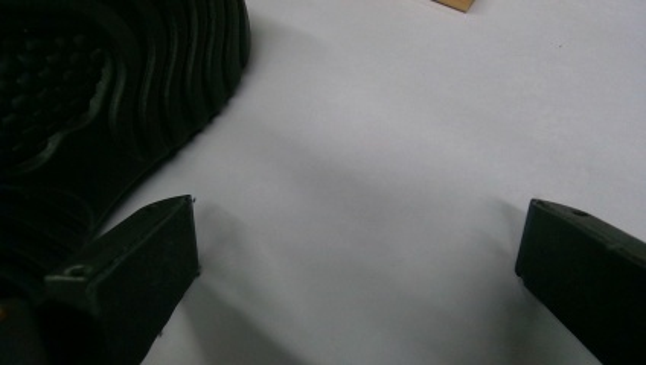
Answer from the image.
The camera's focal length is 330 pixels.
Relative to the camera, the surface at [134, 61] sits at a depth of 0.092 metres.
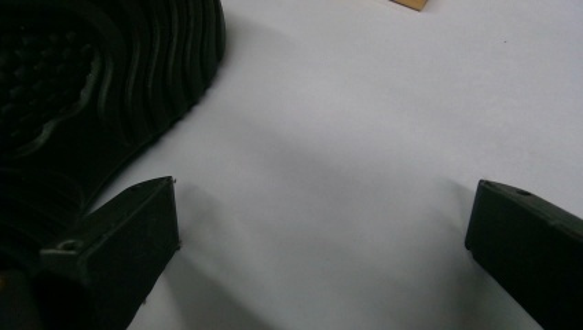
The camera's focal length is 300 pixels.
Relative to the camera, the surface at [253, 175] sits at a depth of 0.111 metres.
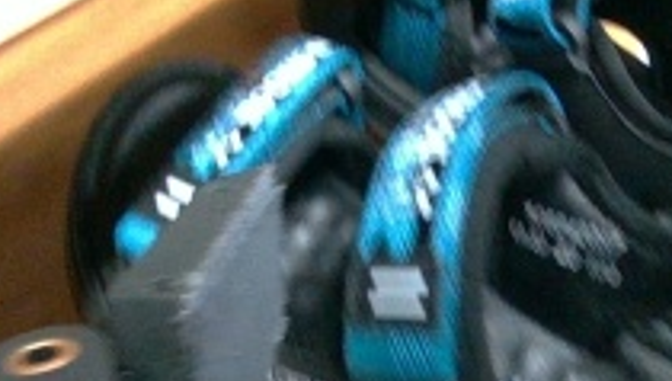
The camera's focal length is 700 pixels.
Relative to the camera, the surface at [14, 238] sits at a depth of 0.235 metres.
